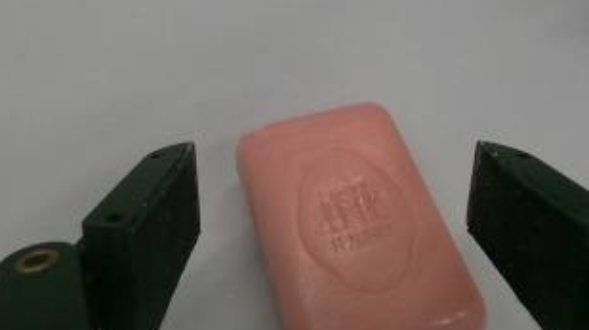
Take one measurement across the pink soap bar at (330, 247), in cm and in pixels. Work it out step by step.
Real size ≈ 5.1 cm
Opposite edges: (266, 266), (438, 216)
Size in pixels = √((438 − 266)² + (266 − 216)²) = 179 px
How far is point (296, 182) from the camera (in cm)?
12.3
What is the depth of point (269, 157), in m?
0.127
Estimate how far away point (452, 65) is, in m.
0.186
